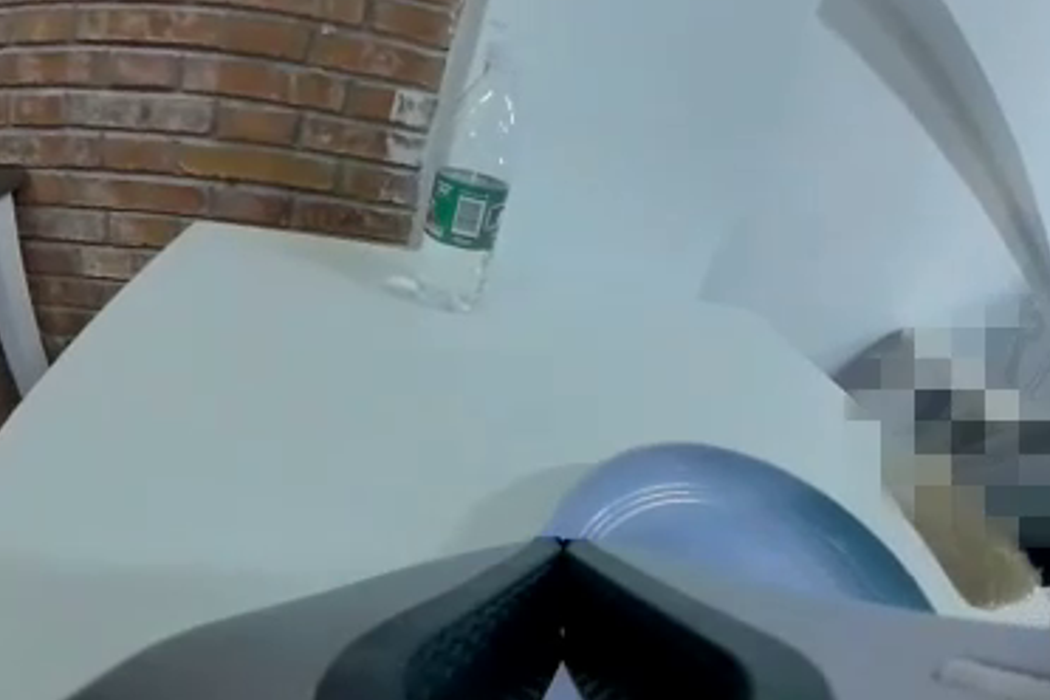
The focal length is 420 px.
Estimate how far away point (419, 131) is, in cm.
56.6
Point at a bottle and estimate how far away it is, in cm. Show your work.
Pixel: (469, 193)
Edges: (439, 167), (506, 187)
Size in pixels = sqrt((506 - 439)^2 + (187 - 167)^2) = 70 px
True size ≈ 5.7 cm
Distance = focal length * true size / size in pixels = 420 * 5.7 / 70 = 34.2 cm
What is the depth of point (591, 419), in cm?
31.5
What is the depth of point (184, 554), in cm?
13.5
